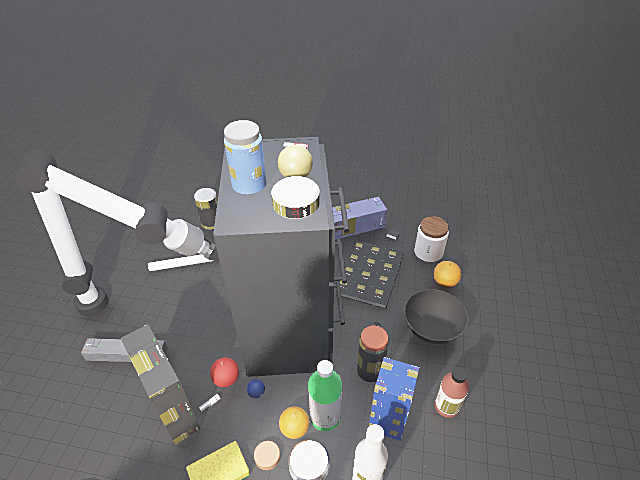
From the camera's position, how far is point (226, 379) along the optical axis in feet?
3.57

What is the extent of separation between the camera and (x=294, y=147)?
874 mm

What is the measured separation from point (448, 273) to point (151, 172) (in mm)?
1108

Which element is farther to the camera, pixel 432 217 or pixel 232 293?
pixel 432 217

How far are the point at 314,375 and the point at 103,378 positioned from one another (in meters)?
0.55

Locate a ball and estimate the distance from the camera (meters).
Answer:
[295,161], 0.864 meters

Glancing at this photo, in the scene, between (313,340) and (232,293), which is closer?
(232,293)

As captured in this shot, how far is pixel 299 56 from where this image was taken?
239.9cm

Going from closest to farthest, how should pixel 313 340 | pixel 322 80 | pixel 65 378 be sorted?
1. pixel 313 340
2. pixel 65 378
3. pixel 322 80

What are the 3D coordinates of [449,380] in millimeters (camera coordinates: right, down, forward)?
(273, 297, 1001)

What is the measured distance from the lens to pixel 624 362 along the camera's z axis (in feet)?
3.82

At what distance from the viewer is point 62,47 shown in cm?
250.0

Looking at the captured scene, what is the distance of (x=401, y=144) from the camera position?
183.7 centimetres

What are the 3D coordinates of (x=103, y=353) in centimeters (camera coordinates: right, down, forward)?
(-52.6, 27.6, 115.2)

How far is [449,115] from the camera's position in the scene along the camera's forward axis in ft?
6.51

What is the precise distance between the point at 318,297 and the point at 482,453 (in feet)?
1.62

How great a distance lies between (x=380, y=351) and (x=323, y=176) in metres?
0.40

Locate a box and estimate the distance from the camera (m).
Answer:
[161, 383], 0.895 m

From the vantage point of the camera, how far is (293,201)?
814 millimetres
